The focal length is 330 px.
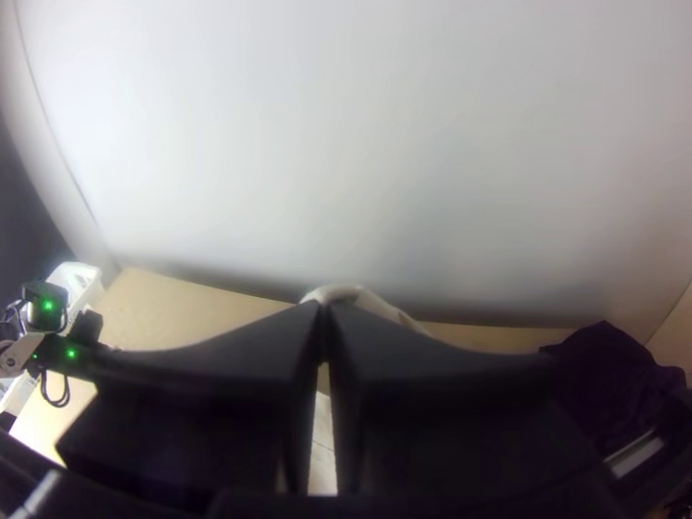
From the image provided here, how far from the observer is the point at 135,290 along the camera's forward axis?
723mm

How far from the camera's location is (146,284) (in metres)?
0.733

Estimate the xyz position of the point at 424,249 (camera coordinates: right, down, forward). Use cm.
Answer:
(14.7, -1.7, 60.9)

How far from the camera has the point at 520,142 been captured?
1.374ft

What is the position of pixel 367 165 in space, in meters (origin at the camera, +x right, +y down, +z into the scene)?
(0.036, -0.152, 0.523)

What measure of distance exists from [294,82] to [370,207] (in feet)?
0.824

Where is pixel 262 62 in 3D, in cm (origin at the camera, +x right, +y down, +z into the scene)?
(-13.0, -30.8, 44.3)

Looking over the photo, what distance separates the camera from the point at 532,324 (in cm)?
66.4

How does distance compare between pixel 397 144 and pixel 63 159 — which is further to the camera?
pixel 63 159

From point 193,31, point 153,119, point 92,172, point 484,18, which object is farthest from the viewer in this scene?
point 92,172

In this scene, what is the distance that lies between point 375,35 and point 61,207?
4.782 feet

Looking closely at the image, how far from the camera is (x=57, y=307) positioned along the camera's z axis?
327 mm

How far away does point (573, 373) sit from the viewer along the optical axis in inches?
14.03

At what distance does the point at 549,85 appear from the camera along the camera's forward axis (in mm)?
345

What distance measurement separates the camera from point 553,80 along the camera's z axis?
0.339m

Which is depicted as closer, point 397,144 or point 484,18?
point 484,18

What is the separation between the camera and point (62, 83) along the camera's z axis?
57.0 cm

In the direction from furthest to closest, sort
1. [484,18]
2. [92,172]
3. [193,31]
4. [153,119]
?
1. [92,172]
2. [153,119]
3. [193,31]
4. [484,18]

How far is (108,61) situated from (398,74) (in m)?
0.642

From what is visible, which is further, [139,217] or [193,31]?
[139,217]

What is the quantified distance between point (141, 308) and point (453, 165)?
0.731 meters

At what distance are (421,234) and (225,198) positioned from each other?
1.358 feet

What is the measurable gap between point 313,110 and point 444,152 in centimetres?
21.5
